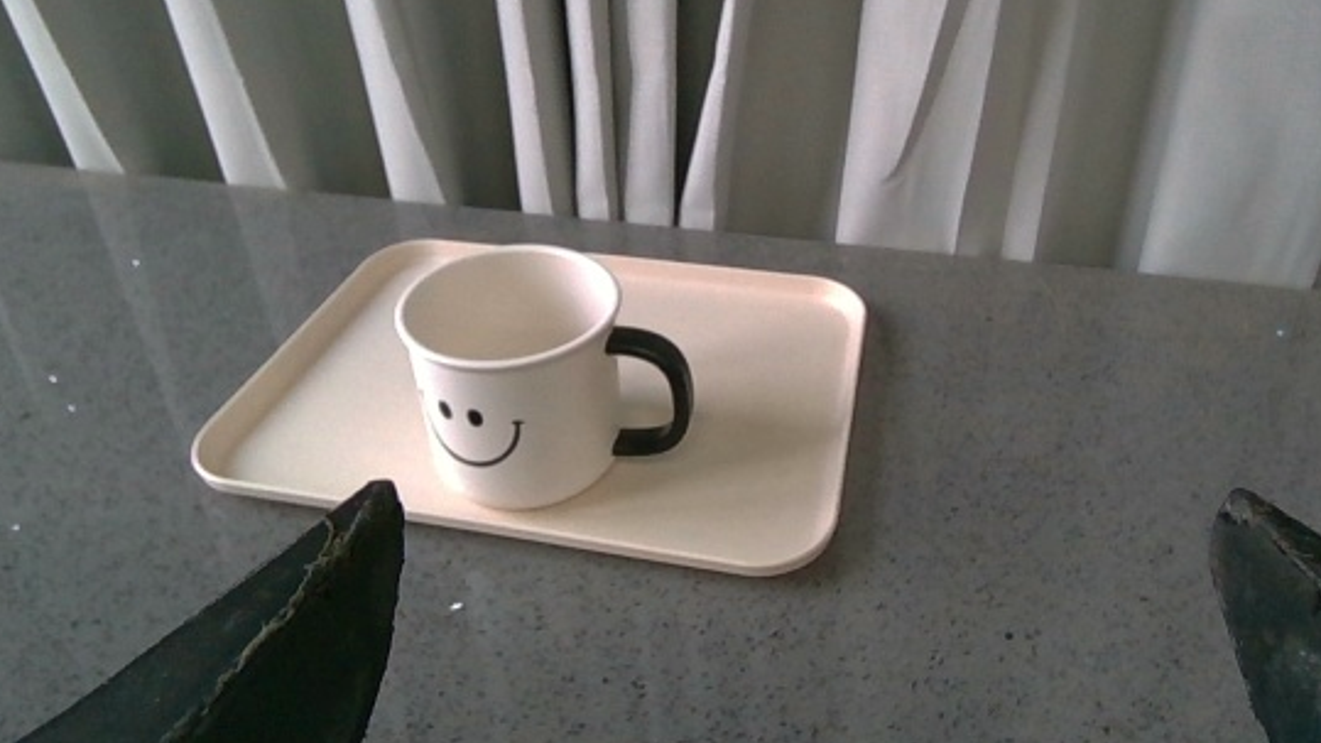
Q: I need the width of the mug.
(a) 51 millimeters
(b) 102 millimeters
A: (b) 102 millimeters
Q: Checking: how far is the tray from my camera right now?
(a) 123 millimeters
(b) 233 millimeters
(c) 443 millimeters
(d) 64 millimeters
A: (c) 443 millimeters
